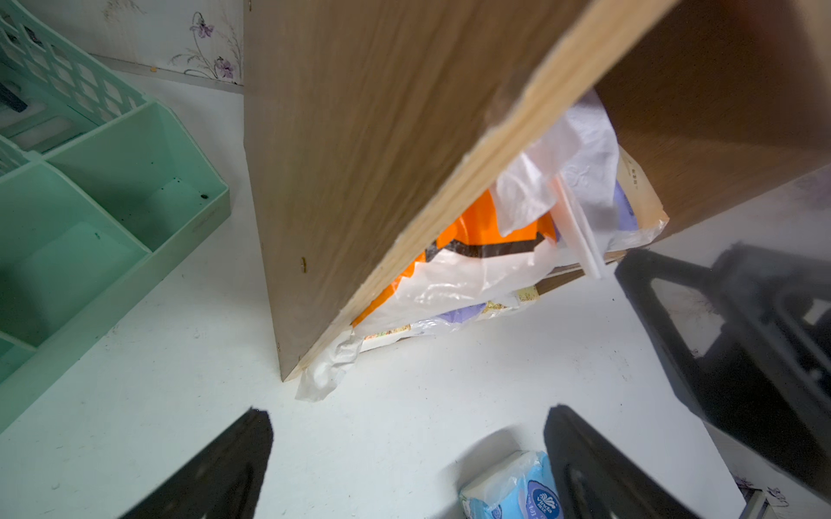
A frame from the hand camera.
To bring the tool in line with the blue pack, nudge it right.
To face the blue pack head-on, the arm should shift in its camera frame down.
